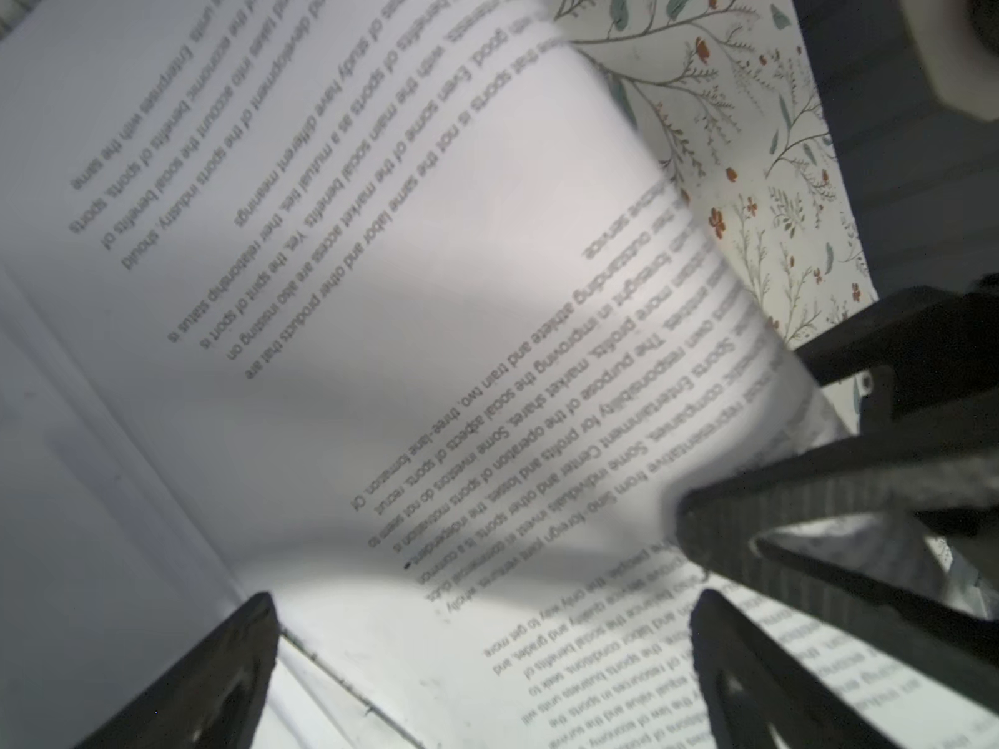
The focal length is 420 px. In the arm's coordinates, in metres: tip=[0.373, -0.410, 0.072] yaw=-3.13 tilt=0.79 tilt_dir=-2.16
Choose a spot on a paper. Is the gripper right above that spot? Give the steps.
Paper: pixel (406, 318)
Spot straight below the gripper: (440, 590)
Offset right in the picture ≈ -0.018 m
Offset up in the picture ≈ 0.061 m
Picture right, in the arm's axes = (cos(yaw), sin(yaw)) = (cos(-3.13), sin(-3.13)) = (-1.000, -0.012)
Picture up, in the arm's axes = (-sin(yaw), cos(yaw)) = (0.012, -1.000)
Move = offset right * picture right + offset up * picture up = -0.018 * (-1.000, -0.012) + 0.061 * (0.012, -1.000) = (0.019, -0.061) m
Target = tip + move = (0.373, -0.410) + (0.019, -0.061) = (0.392, -0.471) m
Length of the move = sqrt(0.019^2 + (-0.061)^2) = 0.064 m
Lined up (within 0.02 m)? 0.064 >= 0.02, so no
